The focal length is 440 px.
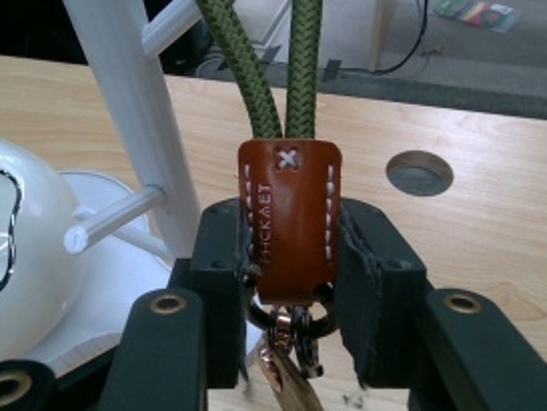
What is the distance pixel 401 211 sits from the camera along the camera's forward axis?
0.316 metres

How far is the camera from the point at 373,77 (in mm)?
1484

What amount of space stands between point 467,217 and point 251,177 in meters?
0.260

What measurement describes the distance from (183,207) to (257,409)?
132 mm

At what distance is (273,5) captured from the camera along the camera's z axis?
185.7cm

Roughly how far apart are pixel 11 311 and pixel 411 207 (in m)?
0.257

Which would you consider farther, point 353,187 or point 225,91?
point 225,91

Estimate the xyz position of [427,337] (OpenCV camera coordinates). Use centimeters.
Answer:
(2.5, 2.1, 7.1)

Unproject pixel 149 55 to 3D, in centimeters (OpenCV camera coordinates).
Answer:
(-3.6, -4.4, 12.6)

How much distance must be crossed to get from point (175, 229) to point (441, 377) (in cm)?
12.7

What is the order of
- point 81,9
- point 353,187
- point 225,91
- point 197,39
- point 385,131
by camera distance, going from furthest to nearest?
point 197,39 > point 225,91 > point 385,131 > point 353,187 > point 81,9

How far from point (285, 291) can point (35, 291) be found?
167 millimetres

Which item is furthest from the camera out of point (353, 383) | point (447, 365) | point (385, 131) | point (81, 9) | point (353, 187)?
point (385, 131)

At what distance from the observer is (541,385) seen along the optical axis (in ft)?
0.182

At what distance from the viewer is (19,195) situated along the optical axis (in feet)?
0.676

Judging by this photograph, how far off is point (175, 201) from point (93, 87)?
34.9 cm

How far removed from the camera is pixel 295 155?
87 millimetres

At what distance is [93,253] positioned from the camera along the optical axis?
294 mm

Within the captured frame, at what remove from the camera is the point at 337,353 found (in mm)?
252

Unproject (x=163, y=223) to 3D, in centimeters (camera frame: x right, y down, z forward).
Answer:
(-4.4, 0.7, 17.3)

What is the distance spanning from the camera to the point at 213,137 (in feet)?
1.258

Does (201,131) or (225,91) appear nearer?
(201,131)

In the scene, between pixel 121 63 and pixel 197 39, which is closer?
pixel 121 63
